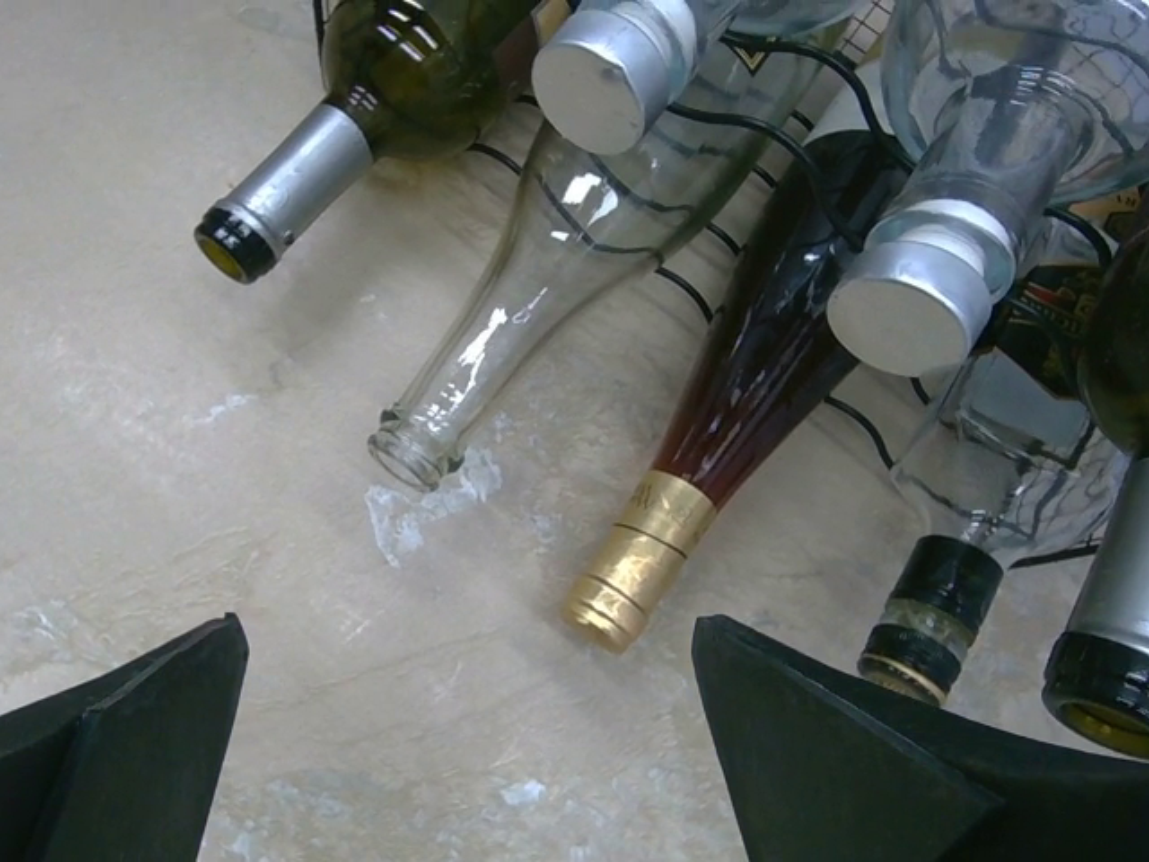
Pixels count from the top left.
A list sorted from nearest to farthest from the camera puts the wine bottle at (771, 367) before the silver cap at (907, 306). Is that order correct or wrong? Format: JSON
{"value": "wrong"}
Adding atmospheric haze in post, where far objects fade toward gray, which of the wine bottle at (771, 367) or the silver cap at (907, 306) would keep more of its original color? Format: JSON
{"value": "the silver cap"}
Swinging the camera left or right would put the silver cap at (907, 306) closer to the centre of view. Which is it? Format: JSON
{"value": "right"}
